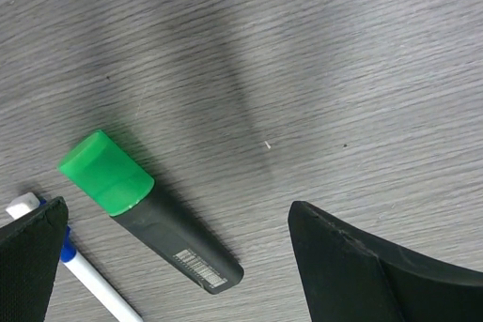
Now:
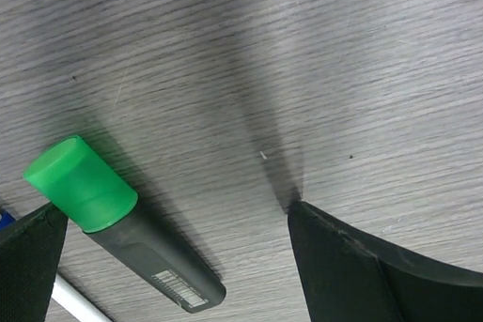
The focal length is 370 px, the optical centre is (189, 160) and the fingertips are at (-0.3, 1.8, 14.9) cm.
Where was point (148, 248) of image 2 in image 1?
[167, 228]
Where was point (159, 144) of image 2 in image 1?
[178, 134]
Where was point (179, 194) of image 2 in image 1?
[195, 182]
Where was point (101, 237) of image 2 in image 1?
[124, 219]
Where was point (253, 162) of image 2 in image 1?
[259, 151]
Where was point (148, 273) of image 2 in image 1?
[169, 253]
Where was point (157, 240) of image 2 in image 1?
[175, 221]
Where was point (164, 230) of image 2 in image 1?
[182, 214]
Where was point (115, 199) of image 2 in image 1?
[133, 185]
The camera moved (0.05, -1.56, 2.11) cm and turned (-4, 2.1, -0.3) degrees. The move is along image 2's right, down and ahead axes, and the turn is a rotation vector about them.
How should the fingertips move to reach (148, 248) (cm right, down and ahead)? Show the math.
Match in image 1: (167, 228)
Lens distortion: small
With the camera's turn undone = (167, 228) rotated by (4, -2.1, 0.3) degrees = (153, 202)
Shift in y = 202 - 248 = -46 px
Pixels from centre = 202 - 160 = 42 px
Depth = (focal length · move down - pixels from centre · move ahead) / shift = (370 · (-1.56) - 42 · 2.11) / (-46) = (-577.2 - 88.62) / (-46) = -665.82 / (-46) = 14.5 cm
Right of the camera = (x - centre x) · depth / focal length = (148 - 189) · 14.5 / 370 = -1.6 cm
Down from the camera = (y - centre y) · depth / focal length = (248 - 160) · 14.5 / 370 = 3.4 cm
From the fingertips = (right, down, depth) - fingertips = (-1.6, 3.4, 14.5) - (-0.3, 1.8, 14.9) = (-1.3, 1.6, -0.4) cm
Between the fingers? yes
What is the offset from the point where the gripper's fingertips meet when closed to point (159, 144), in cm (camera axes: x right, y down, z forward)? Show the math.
Match in image 1: (178, 134)
Lens distortion: small
With the camera's turn undone = (178, 134) rotated by (4, -2.1, 0.3) degrees = (164, 108)
Shift in y = 108 - 144 = -36 px
Pixels from centre = 108 - 160 = -52 px
Depth = (focal length · move down - pixels from centre · move ahead) / shift = (370 · (-1.56) - (-52) · 2.11) / (-36) = (-577.2 - (-109.72)) / (-36) = -467.48 / (-36) = 13.0 cm
Right of the camera = (x - centre x) · depth / focal length = (159 - 189) · 13.0 / 370 = -1.1 cm
Down from the camera = (y - centre y) · depth / focal length = (144 - 160) · 13.0 / 370 = -0.6 cm
From the fingertips = (right, down, depth) - fingertips = (-1.1, -0.6, 13.0) - (-0.3, 1.8, 14.9) = (-0.8, -2.4, -1.9) cm
Between the fingers? no
